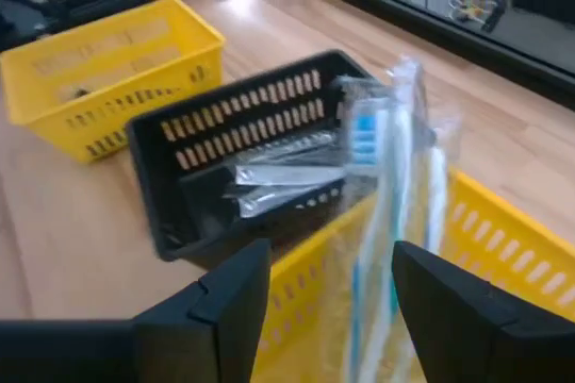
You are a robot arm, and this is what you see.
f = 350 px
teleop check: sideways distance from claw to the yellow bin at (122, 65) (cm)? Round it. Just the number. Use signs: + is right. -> -19
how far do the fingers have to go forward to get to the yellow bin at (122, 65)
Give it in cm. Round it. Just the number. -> 25
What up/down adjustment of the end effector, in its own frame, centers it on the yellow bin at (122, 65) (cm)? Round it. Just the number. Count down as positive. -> -6
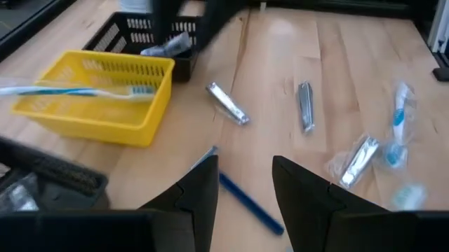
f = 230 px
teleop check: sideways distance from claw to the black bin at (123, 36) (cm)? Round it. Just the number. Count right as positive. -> -19
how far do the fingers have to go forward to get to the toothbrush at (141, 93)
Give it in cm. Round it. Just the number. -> 20
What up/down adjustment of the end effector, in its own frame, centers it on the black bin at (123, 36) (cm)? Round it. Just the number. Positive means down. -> -7
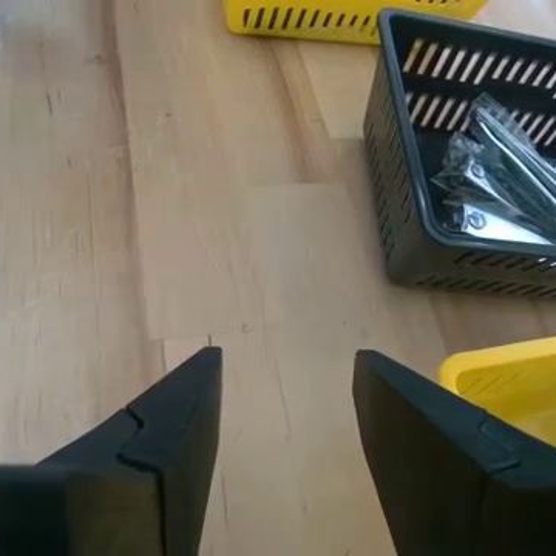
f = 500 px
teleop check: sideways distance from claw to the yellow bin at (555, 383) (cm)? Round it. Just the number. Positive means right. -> +9
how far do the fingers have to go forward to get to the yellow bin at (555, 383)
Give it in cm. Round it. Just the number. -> 4
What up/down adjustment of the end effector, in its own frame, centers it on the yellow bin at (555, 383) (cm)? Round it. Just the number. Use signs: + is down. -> +3
